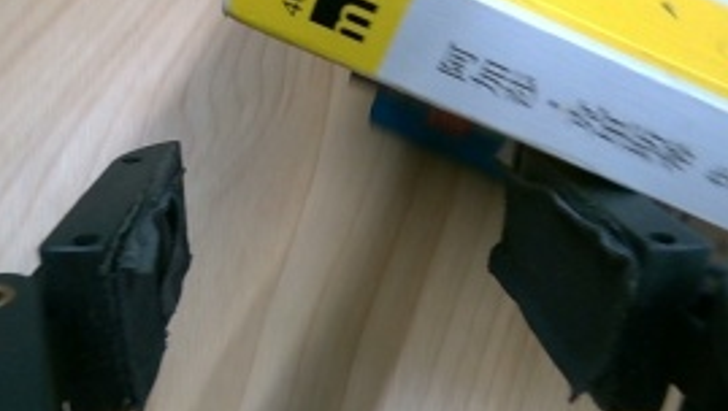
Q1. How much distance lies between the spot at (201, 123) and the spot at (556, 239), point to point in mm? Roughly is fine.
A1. 97 mm

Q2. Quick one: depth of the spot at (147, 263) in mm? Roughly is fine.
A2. 77 mm

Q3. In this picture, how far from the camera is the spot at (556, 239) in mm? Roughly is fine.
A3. 94 mm

